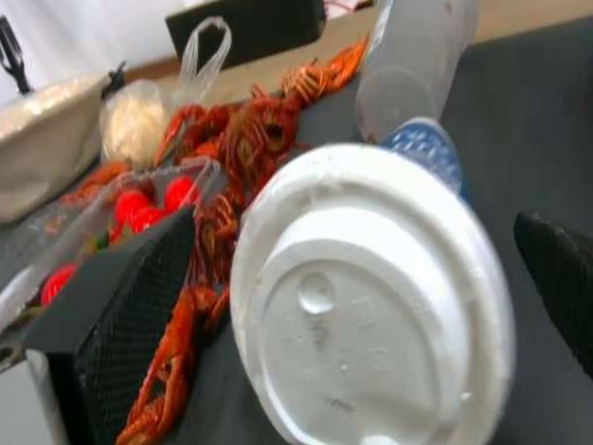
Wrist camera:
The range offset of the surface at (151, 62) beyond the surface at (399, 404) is 62.7 centimeters.
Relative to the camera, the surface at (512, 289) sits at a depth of 17.4 centimeters.
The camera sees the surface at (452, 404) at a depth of 10.4 centimeters.
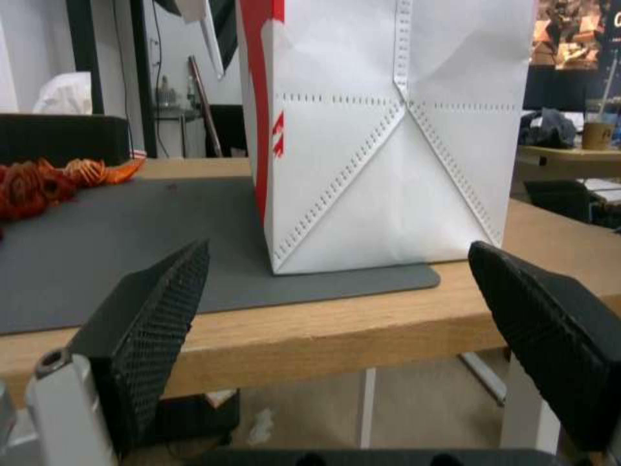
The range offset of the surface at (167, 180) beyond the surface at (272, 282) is 30.8 centimeters.
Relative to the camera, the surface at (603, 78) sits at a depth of 106.0 centimeters.
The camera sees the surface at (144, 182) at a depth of 52.2 centimeters.
